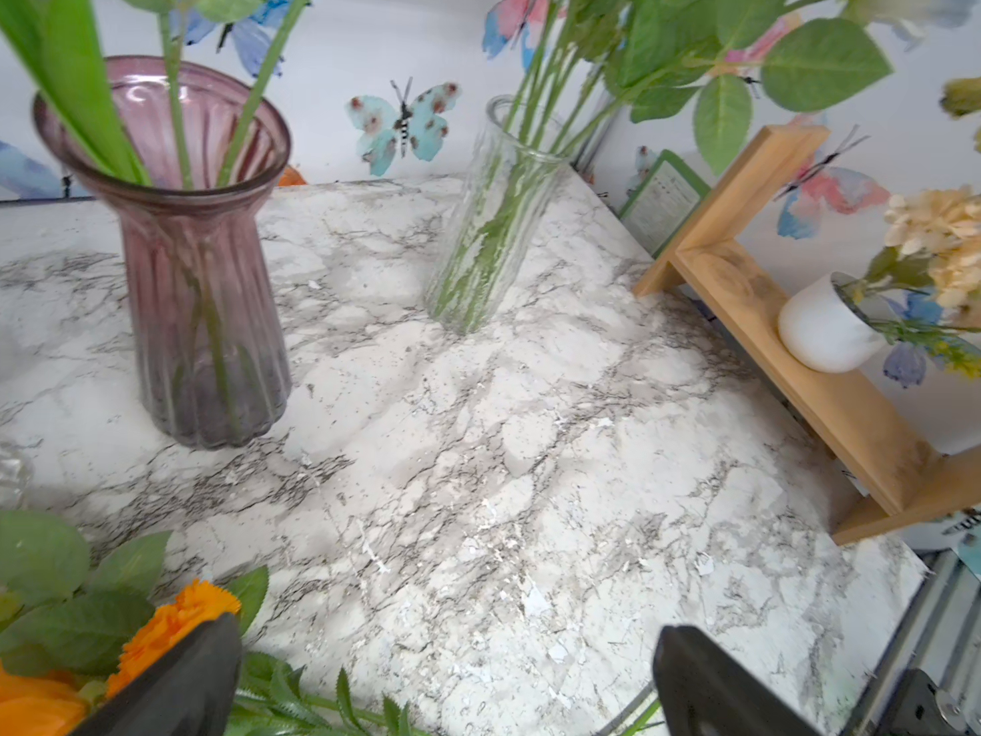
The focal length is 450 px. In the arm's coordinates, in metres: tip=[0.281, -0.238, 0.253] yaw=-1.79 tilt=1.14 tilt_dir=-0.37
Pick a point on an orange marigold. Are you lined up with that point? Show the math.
Orange marigold: at (165, 625)
Going straight down, the gripper lands at: (324, 714)
Offset right in the image ≈ -0.087 m
Offset up in the image ≈ 0.029 m
Image right, in the arm's axes = (cos(yaw), sin(yaw)) = (cos(-1.79), sin(-1.79)) = (-0.217, -0.976)
Image up, in the arm's axes = (-sin(yaw), cos(yaw)) = (0.976, -0.217)
Move = offset right × image right + offset up × image up = -0.087 × (-0.217, -0.976) + 0.029 × (0.976, -0.217) = (0.047, 0.079) m
Goal = tip + move = (0.281, -0.238) + (0.047, 0.079) = (0.328, -0.159) m
Distance to move = √(0.047² + 0.079²) = 0.092 m
Lined up (within 0.02 m)? 0.092 ≥ 0.02, so no
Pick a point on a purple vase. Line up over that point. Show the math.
Purple vase: at (201, 303)
Going straight down, the gripper lands at: (324, 714)
Offset right in the image ≈ -0.106 m
Offset up in the image ≈ 0.162 m
Image right, in the arm's axes = (cos(yaw), sin(yaw)) = (cos(-1.79), sin(-1.79)) = (-0.217, -0.976)
Image up, in the arm's axes = (-sin(yaw), cos(yaw)) = (0.976, -0.217)
Move = offset right × image right + offset up × image up = -0.106 × (-0.217, -0.976) + 0.162 × (0.976, -0.217) = (0.181, 0.068) m
Goal = tip + move = (0.281, -0.238) + (0.181, 0.068) = (0.462, -0.170) m
Distance to move = √(0.181² + 0.068²) = 0.193 m
Lined up before moving (within 0.02 m)? 0.193 ≥ 0.02, so no
